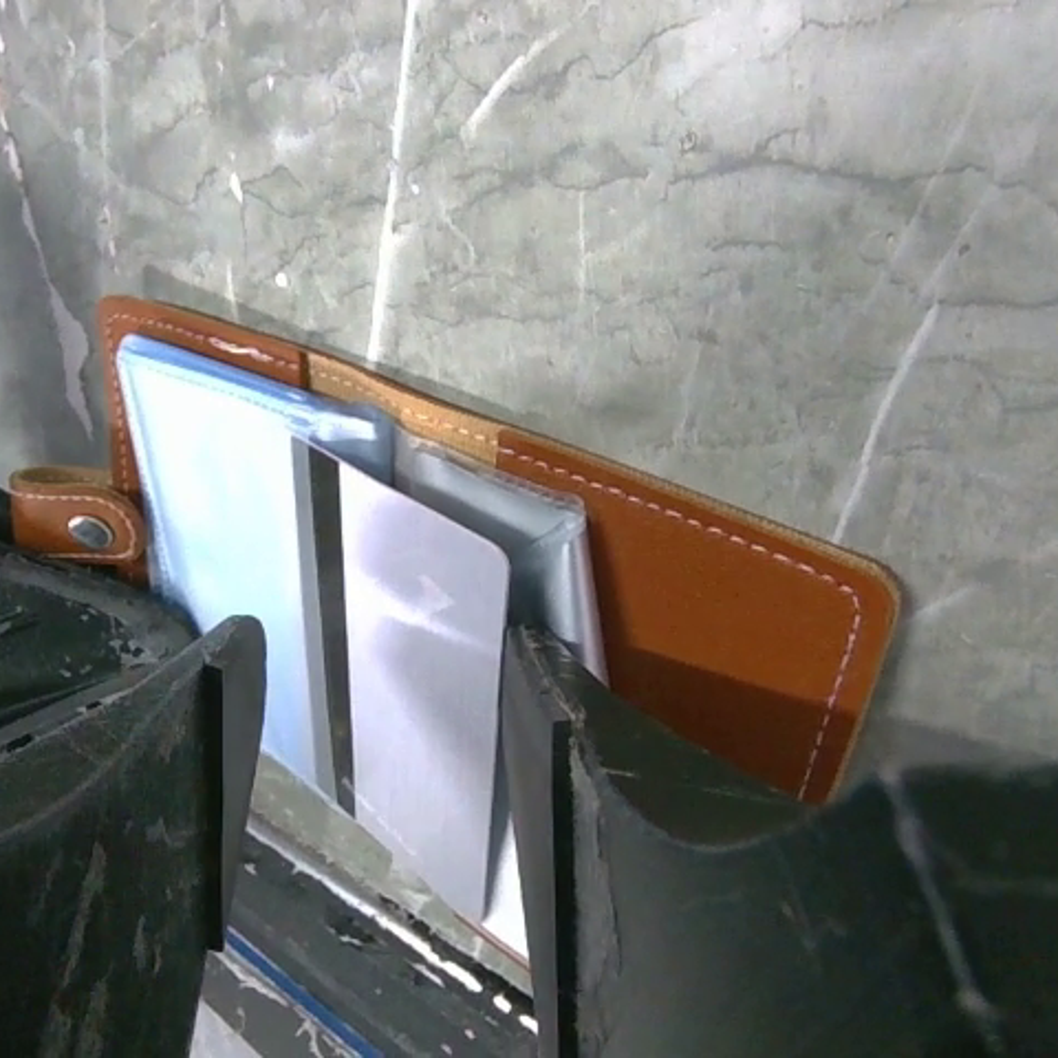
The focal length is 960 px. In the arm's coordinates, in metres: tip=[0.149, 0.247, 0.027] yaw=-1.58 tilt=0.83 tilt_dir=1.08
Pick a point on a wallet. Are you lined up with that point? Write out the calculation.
Wallet: at (743, 611)
Where the gripper would land if lowered straight down: (426, 618)
Gap right in the picture ≈ 0.047 m
Gap up in the picture ≈ 0.019 m
Picture right, in the arm's axes = (cos(yaw), sin(yaw)) = (cos(-1.58), sin(-1.58)) = (-0.009, -1.000)
Picture up, in the arm's axes = (-sin(yaw), cos(yaw)) = (1.000, -0.009)
Move = gap right * picture right + gap up * picture up = 0.047 * (-0.009, -1.000) + 0.019 * (1.000, -0.009) = (0.019, -0.047) m
Goal = tip + move = (0.149, 0.247) + (0.019, -0.047) = (0.168, 0.200) m
Distance to move = sqrt(0.019^2 + (-0.047)^2) = 0.051 m
Lined up (within 0.02 m)? 0.051 >= 0.02, so no
